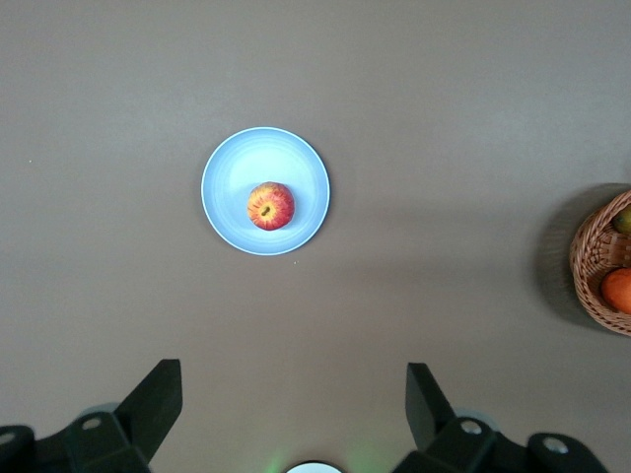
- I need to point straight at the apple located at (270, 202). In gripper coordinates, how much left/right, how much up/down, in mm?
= left: 60 and up: 83
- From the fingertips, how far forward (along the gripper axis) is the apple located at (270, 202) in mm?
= 402
